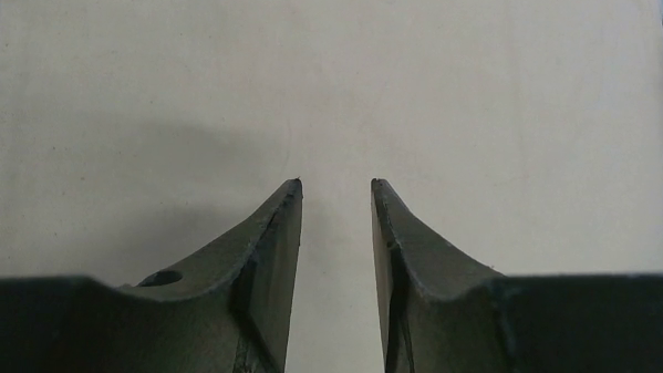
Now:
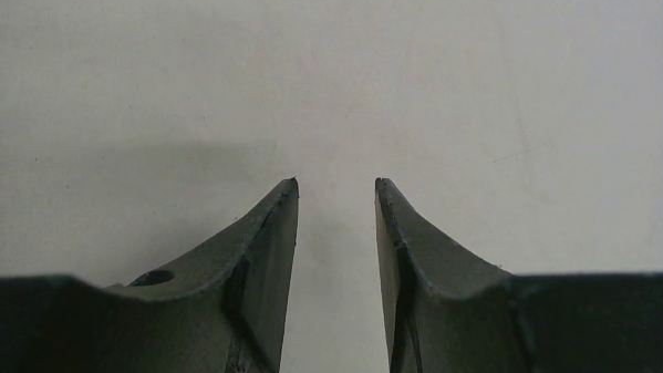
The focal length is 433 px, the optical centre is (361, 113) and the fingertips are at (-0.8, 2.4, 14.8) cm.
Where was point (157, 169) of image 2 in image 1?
[171, 166]
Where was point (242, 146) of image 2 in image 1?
[256, 148]
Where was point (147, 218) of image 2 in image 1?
[157, 214]
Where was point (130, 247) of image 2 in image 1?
[138, 243]
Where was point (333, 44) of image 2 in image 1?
[354, 56]
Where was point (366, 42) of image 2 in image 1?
[385, 56]
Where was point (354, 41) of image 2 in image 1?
[374, 54]
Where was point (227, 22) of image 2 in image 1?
[254, 24]
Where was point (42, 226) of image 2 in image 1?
[54, 217]
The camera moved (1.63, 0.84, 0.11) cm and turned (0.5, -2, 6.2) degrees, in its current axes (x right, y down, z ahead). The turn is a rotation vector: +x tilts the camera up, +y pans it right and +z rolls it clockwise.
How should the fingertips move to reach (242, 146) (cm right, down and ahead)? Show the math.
Match in image 1: (256, 148)
Lens distortion: small
Without the rotation = (256, 148) rotated by (-0.5, 2, -6.2) degrees = (276, 162)
Parallax in x = 276 − 242 = 34 px
Pixels from centre = 276 − 361 = -85 px
Depth = (focal length × move right − pixels from centre × move ahead) ÷ parallax = (433 × 1.63 − (-85) × 0.11) ÷ 34 = (705.79 − (-9.35)) ÷ 34 = 715.14 ÷ 34 = 21.0 cm
Right of the camera = (x − centre x) × depth ÷ focal length = (242 − 361) × 21.0 ÷ 433 = -5.8 cm
Down from the camera = (y − centre y) × depth ÷ focal length = (146 − 113) × 21.0 ÷ 433 = 1.6 cm
Offset = (right, down, depth) − fingertips = (-5.8, 1.6, 21.0) − (-0.8, 2.4, 14.8) = (-5.0, -0.8, 6.2) cm
Between the fingers? no
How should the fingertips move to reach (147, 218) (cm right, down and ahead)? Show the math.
Match in image 1: (157, 214)
Lens distortion: small
Without the rotation = (157, 214) rotated by (-0.5, 2, -6.2) degrees = (187, 237)
Parallax in x = 187 − 147 = 40 px
Pixels from centre = 187 − 361 = -174 px
Depth = (focal length × move right − pixels from centre × move ahead) ÷ parallax = (433 × 1.63 − (-174) × 0.11) ÷ 40 = (705.79 − (-19.14)) ÷ 40 = 724.93 ÷ 40 = 18.1 cm
Right of the camera = (x − centre x) × depth ÷ focal length = (147 − 361) × 18.1 ÷ 433 = -8.9 cm
Down from the camera = (y − centre y) × depth ÷ focal length = (218 − 113) × 18.1 ÷ 433 = 4.4 cm
Offset = (right, down, depth) − fingertips = (-8.9, 4.4, 18.1) − (-0.8, 2.4, 14.8) = (-8.1, 2.0, 3.3) cm
Between the fingers? no
